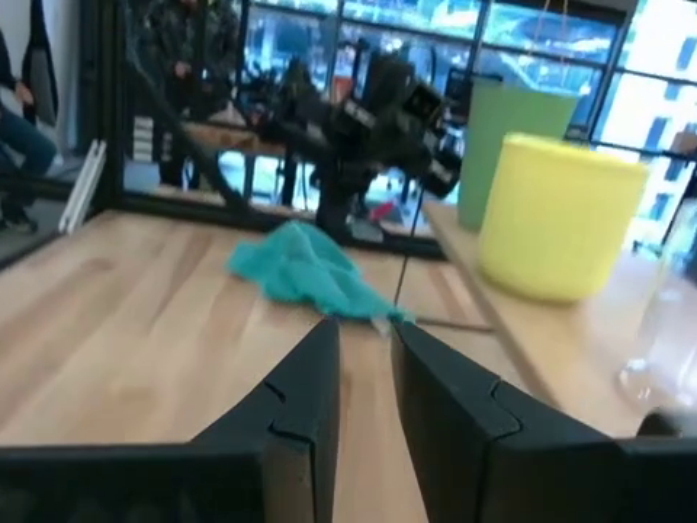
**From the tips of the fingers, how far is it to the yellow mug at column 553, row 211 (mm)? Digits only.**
204

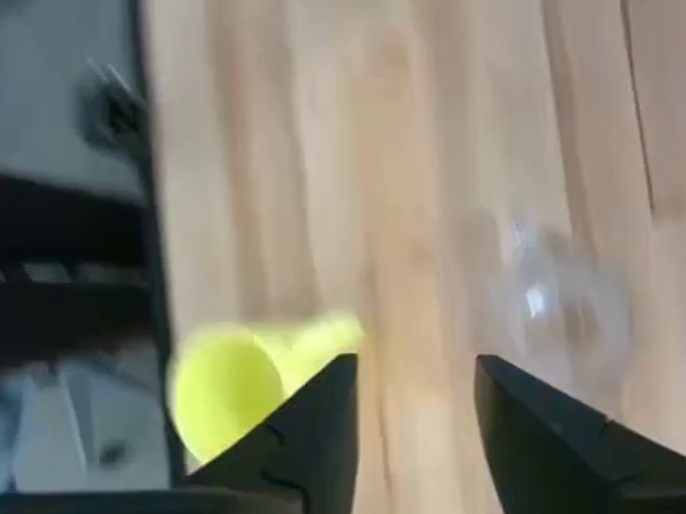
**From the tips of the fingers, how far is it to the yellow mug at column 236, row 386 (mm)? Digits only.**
280

